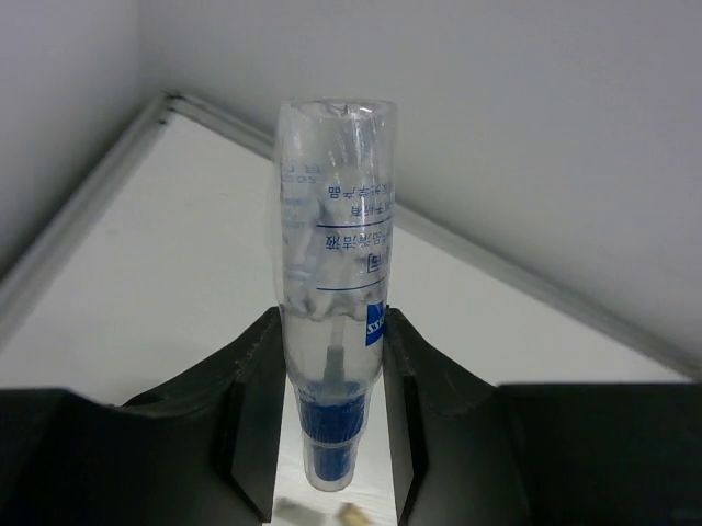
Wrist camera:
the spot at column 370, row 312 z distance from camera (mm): 127
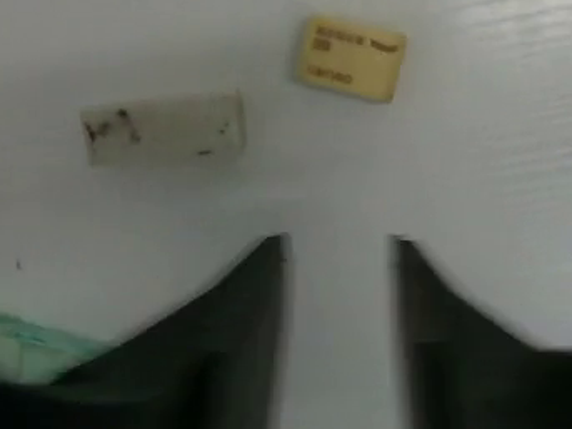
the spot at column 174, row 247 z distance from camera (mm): 244
